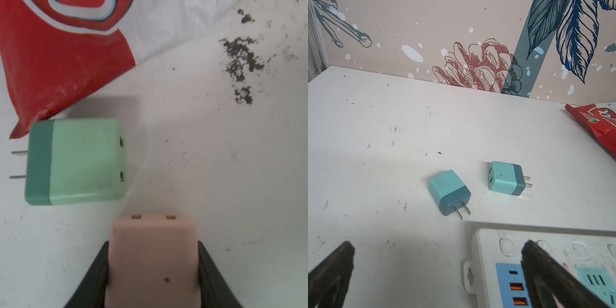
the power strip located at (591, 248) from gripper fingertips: 20.4 cm
